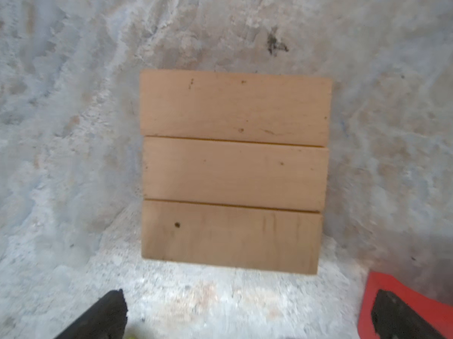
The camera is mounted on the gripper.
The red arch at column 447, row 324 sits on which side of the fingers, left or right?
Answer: right
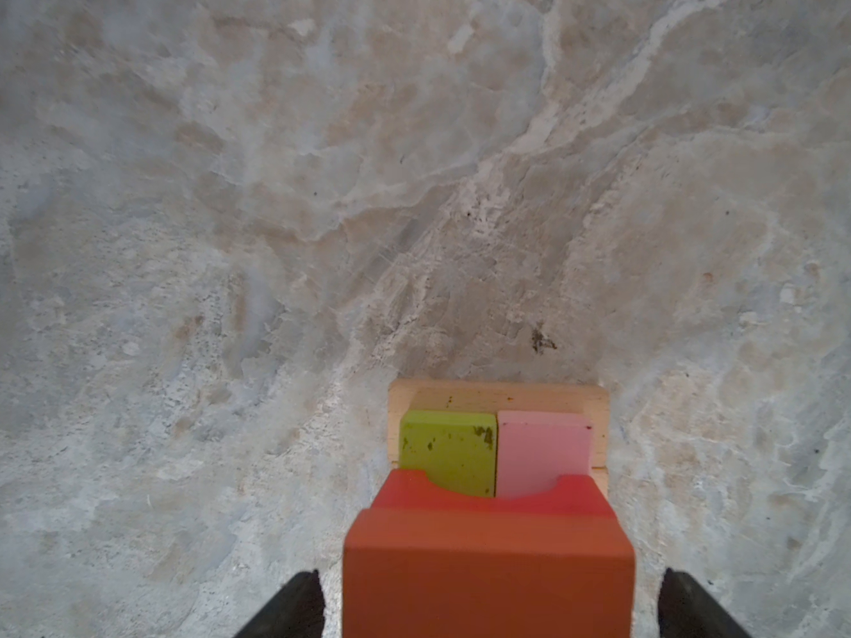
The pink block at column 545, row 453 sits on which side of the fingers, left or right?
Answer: right
